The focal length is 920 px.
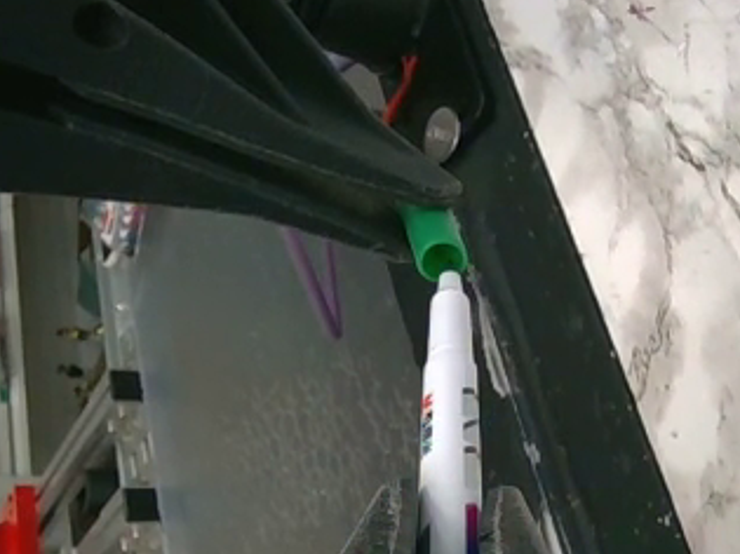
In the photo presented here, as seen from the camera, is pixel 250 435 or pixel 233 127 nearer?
pixel 233 127

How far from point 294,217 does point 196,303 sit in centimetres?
57.5

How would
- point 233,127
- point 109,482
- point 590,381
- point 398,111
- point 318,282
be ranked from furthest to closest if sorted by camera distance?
point 109,482 > point 318,282 > point 398,111 > point 590,381 > point 233,127

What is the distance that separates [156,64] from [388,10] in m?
0.337

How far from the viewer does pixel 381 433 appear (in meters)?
0.518

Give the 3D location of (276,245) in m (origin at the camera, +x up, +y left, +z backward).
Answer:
(0.021, 0.063, -0.656)

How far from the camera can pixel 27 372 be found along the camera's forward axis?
2.267 m

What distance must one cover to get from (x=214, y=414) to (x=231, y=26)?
0.537 meters

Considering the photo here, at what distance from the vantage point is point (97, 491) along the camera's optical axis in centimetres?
92.3

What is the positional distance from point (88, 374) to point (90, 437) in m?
1.523

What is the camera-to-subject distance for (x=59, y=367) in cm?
233.2

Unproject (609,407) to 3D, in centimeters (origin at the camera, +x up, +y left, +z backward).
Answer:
(-5.4, -10.0, -37.5)

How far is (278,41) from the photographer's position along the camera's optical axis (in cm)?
22.7

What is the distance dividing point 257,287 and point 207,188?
47.6 cm

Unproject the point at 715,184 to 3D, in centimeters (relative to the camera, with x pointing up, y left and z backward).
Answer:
(3.6, -13.2, -34.5)

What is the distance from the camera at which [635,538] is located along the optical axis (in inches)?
13.91

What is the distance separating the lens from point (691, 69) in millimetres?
364

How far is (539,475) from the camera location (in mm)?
405

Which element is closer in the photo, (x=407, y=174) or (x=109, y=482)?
(x=407, y=174)

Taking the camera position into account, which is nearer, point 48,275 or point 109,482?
point 109,482

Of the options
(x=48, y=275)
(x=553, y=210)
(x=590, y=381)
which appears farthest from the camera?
(x=48, y=275)

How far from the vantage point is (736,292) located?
32.9cm

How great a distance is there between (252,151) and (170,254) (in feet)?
2.129
